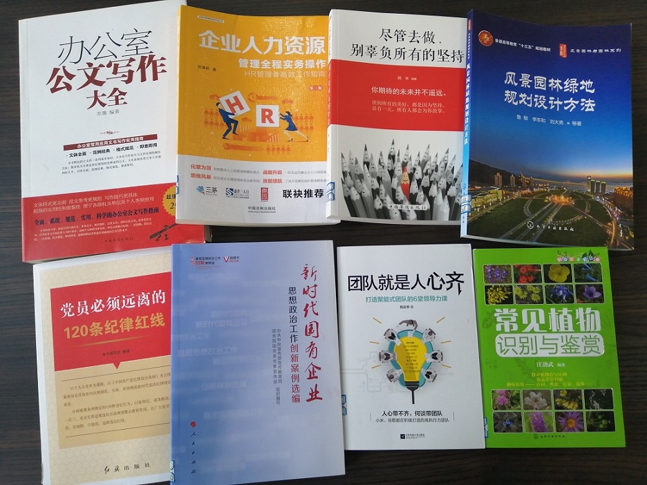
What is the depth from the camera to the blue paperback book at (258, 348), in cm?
50.6
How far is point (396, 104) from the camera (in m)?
0.54
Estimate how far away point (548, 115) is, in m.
0.54
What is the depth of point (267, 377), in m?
0.50
